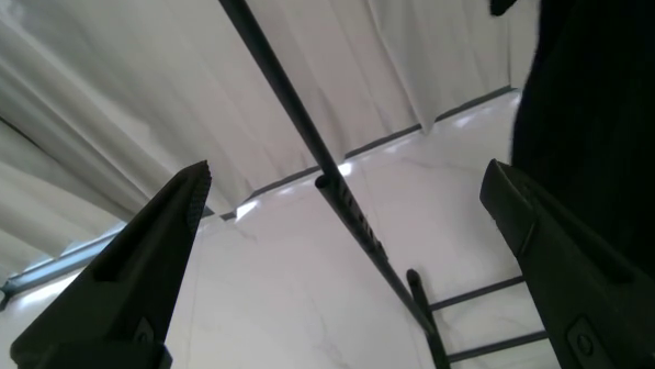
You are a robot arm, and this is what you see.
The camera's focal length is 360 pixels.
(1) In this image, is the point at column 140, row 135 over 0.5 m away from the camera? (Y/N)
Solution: Y
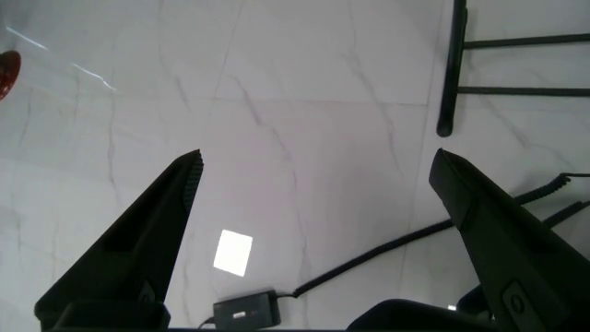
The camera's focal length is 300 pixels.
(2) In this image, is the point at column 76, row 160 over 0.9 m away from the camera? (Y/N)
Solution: Y
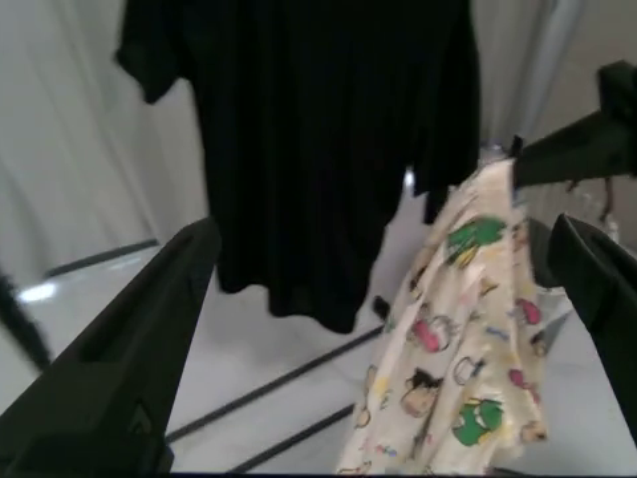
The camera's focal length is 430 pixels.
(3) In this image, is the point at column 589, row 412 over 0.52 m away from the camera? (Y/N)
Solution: Y
